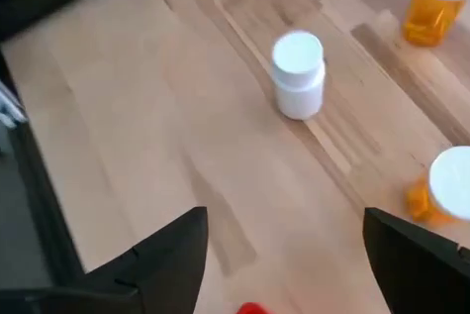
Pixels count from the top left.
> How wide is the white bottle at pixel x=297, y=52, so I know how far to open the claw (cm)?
3.9 cm
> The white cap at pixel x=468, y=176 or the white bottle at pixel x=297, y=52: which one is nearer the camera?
The white cap
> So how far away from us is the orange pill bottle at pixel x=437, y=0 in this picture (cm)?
24.5 cm
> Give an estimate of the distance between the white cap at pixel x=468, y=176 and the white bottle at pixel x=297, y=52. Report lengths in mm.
135 mm
